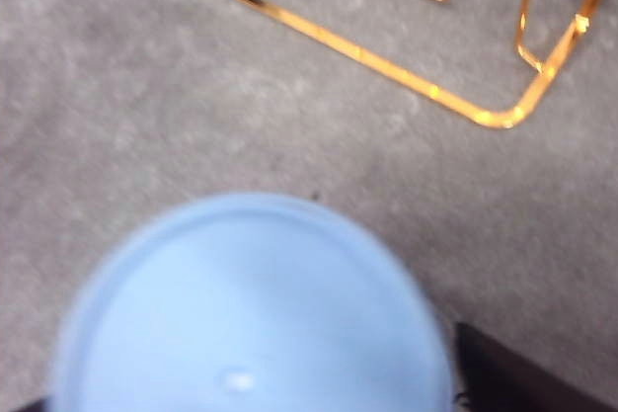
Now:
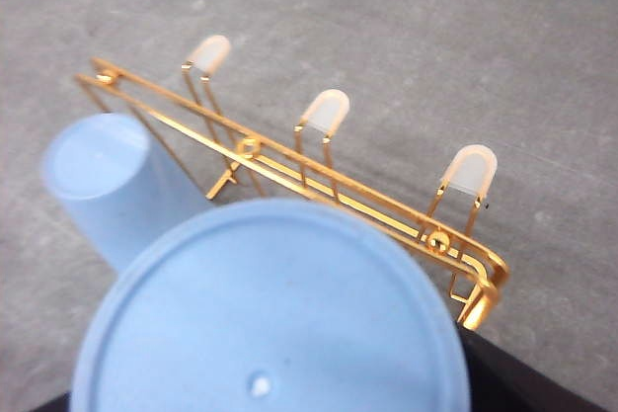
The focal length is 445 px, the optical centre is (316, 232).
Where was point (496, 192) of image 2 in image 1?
out of view
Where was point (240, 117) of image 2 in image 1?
out of view
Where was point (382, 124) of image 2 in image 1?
out of view
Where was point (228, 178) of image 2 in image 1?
out of view
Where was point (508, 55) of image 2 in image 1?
out of view
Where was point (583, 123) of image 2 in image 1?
out of view
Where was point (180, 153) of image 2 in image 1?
out of view
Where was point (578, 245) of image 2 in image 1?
out of view
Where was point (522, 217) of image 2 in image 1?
out of view
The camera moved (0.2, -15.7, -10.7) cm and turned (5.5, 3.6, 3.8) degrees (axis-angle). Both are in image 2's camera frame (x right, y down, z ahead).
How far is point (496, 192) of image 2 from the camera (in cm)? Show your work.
Match in image 1: out of view, so can't triangulate
Depth ≈ 35.4 cm
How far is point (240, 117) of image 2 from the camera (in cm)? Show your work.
Match in image 1: out of view, so can't triangulate
Depth ≈ 41.9 cm
